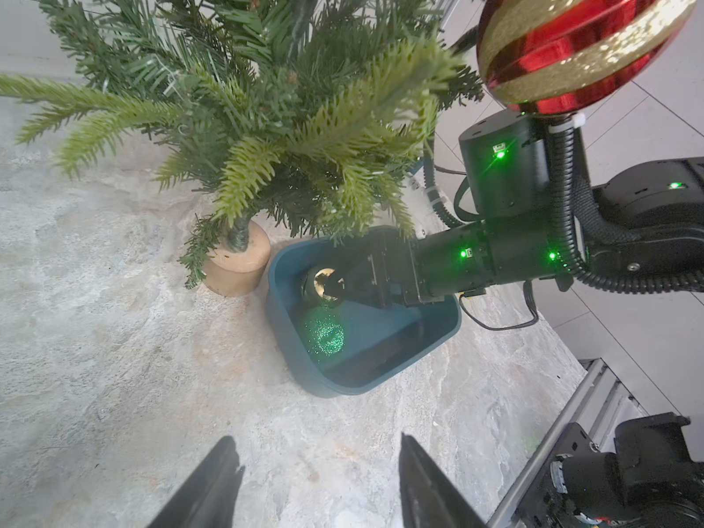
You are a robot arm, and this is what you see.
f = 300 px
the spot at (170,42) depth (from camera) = 17.0 cm
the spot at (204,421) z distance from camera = 24.7 cm
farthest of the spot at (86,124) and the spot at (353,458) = The spot at (353,458)
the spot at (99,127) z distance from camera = 12.8 cm
